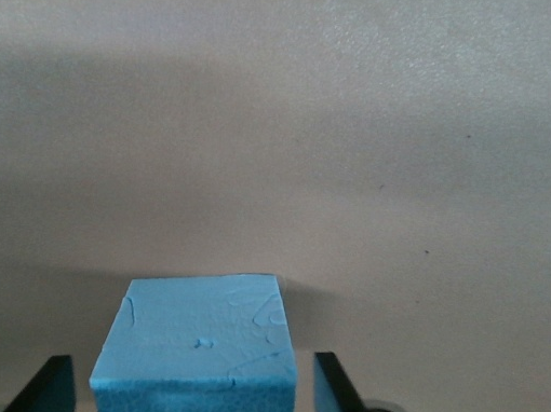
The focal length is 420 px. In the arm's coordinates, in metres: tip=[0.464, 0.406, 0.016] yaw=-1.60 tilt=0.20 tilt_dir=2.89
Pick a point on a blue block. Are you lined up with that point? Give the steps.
Blue block: at (193, 378)
Going straight down, the gripper lands at: (194, 363)
Gap right in the image ≈ 0.004 m
Gap up in the image ≈ 0.027 m, after correcting for the viewing angle (in raw pixels, the point is below the landing spot)
Image right, in the arm's axes = (cos(yaw), sin(yaw)) = (cos(-1.60), sin(-1.60)) = (-0.029, -1.000)
Image up, in the arm's axes = (-sin(yaw), cos(yaw)) = (1.000, -0.029)
Move = gap right × image right + gap up × image up = 0.004 × (-0.029, -1.000) + 0.027 × (1.000, -0.029) = (0.027, -0.005) m
New position = tip + move = (0.464, 0.406) + (0.027, -0.005) = (0.491, 0.401) m
Distance to move = √(0.027² + (-0.005)²) = 0.027 m
Lined up (within 0.02 m)? 0.027 ≥ 0.02, so no
